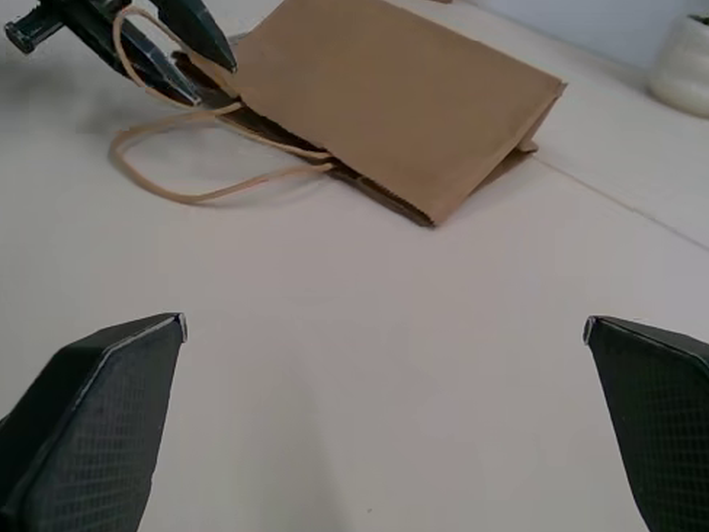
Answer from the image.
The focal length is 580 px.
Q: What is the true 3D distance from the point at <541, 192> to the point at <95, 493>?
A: Roughly 13.3 inches.
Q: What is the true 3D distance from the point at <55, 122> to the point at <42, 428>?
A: Roughly 11.1 inches.
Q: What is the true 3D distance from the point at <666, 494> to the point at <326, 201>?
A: Roughly 9.2 inches.
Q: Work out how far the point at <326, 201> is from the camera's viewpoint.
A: Roughly 11.6 inches.
